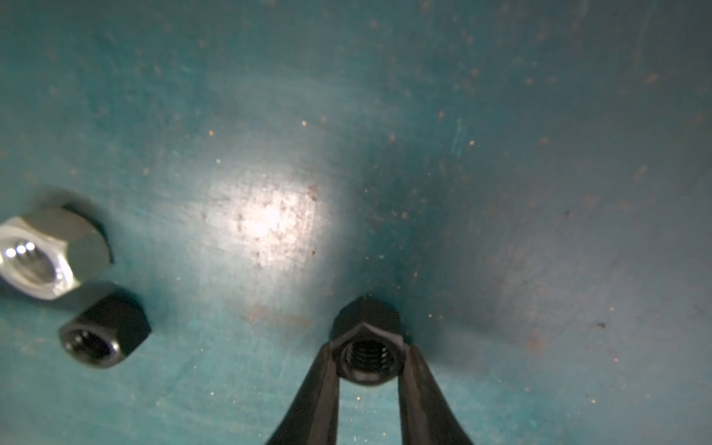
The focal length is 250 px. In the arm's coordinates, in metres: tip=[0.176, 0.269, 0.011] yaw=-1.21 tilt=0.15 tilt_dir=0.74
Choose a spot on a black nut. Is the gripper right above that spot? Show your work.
Black nut: at (102, 336)
Spot straight below the gripper: (365, 359)
Gap right in the picture ≈ -0.091 m
Gap up in the picture ≈ 0.014 m
Picture right, in the arm's axes = (cos(yaw), sin(yaw)) = (cos(-1.21), sin(-1.21)) = (0.353, -0.936)
Picture up, in the arm's axes = (-sin(yaw), cos(yaw)) = (0.936, 0.353)
Move = gap right × picture right + gap up × picture up = -0.091 × (0.353, -0.936) + 0.014 × (0.936, 0.353) = (-0.019, 0.090) m
Goal = tip + move = (0.176, 0.269) + (-0.019, 0.090) = (0.157, 0.359) m
Distance to move = √((-0.019)² + 0.090²) = 0.092 m
Lined up (within 0.02 m)? 0.092 ≥ 0.02, so no
